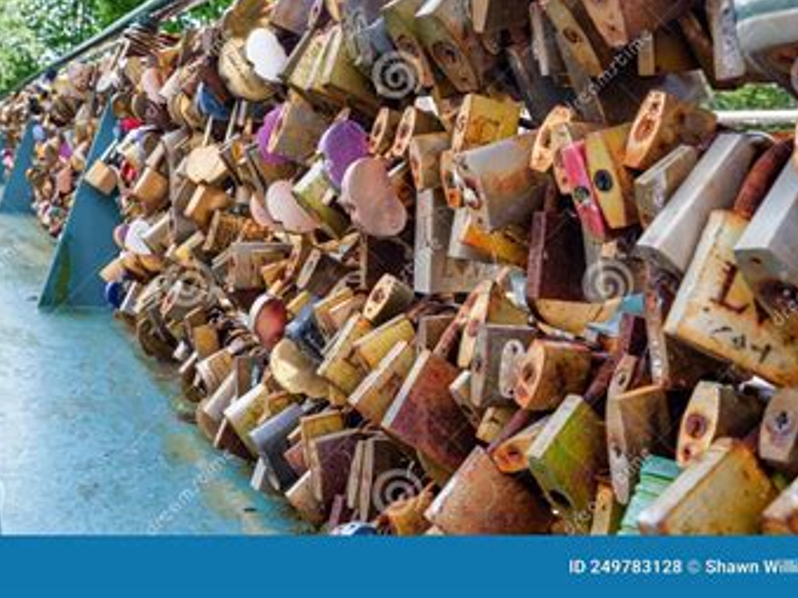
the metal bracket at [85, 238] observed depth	491 centimetres.
